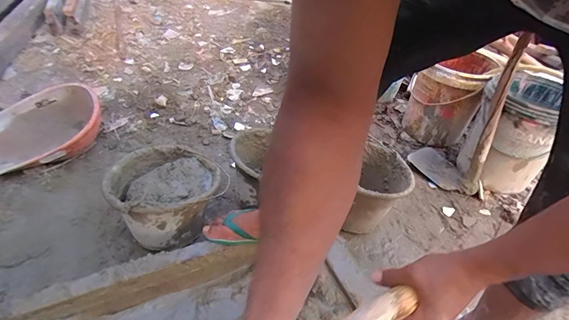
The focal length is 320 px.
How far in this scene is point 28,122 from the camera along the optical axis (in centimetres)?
126.1

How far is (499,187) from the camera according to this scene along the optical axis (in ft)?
4.008

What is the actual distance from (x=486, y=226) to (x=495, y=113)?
395mm

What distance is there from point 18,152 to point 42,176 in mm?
159

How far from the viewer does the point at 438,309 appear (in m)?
0.394

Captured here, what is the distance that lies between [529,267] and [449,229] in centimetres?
82.2

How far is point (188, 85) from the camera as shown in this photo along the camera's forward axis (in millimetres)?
1658

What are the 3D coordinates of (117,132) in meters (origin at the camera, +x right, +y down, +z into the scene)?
(-0.701, -0.117, 1.314)

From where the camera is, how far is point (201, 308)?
30.69 inches

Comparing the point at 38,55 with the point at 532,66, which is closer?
the point at 532,66

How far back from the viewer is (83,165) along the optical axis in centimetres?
116.3

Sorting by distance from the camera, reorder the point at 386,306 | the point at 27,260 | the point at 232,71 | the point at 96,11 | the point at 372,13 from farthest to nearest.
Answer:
the point at 96,11, the point at 232,71, the point at 27,260, the point at 386,306, the point at 372,13

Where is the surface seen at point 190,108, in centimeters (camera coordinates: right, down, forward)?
(-45.6, -24.9, 151.5)

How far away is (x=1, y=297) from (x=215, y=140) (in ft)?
2.676

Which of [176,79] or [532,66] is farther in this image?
[176,79]

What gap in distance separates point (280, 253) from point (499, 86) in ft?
3.534

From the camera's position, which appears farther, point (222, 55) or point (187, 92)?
point (222, 55)

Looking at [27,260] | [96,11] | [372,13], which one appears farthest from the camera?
[96,11]

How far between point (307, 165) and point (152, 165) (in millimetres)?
809

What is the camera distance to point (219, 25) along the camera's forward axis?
2384 mm

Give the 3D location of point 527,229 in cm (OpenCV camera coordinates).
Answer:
(27.3, 7.8, 36.5)

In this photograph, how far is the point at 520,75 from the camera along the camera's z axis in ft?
4.060

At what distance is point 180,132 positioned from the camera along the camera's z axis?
1.367m
